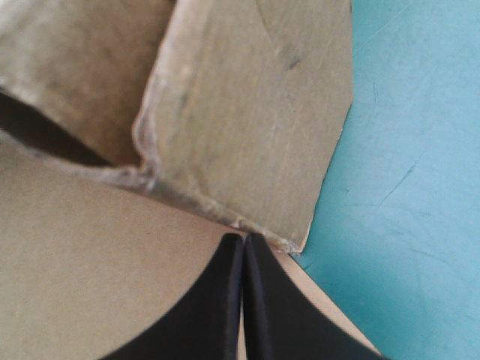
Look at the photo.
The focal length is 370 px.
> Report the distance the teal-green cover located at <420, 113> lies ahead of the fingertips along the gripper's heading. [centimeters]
11.2
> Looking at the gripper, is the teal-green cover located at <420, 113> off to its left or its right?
right
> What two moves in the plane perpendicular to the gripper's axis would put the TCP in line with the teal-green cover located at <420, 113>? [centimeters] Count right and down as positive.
(10.5, -2.3)
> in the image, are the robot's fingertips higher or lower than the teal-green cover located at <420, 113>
lower
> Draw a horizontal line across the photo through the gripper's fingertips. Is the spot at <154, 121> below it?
no
